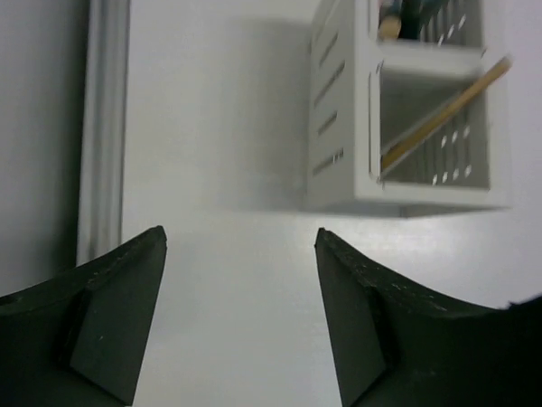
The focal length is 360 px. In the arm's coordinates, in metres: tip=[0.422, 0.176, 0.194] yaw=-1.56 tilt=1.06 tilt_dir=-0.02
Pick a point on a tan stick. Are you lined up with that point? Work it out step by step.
Tan stick: at (500, 68)
Going straight down, the gripper lands at: (237, 247)
Offset right in the image ≈ 0.161 m
Offset up in the image ≈ 0.104 m
Image right, in the arm's axes = (cos(yaw), sin(yaw)) = (cos(-1.56), sin(-1.56)) = (0.011, -1.000)
Image up, in the arm's axes = (-sin(yaw), cos(yaw)) = (1.000, 0.011)
Move = offset right × image right + offset up × image up = 0.161 × (0.011, -1.000) + 0.104 × (1.000, 0.011) = (0.106, -0.160) m
New position = tip + move = (0.422, 0.176) + (0.106, -0.160) = (0.528, 0.016) m
Length of the move = √(0.106² + (-0.160)²) = 0.192 m
Lined up (within 0.02 m)? 0.192 ≥ 0.02, so no
